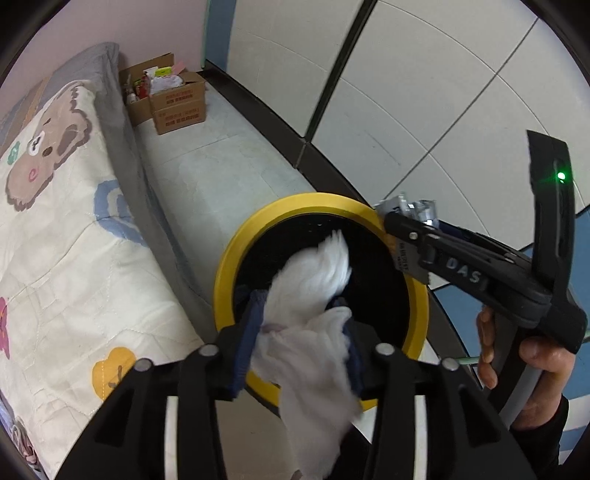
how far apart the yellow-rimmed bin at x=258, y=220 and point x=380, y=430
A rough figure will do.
Looks like 23 centimetres.
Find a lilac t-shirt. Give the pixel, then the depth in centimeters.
I can't find the lilac t-shirt in this picture.
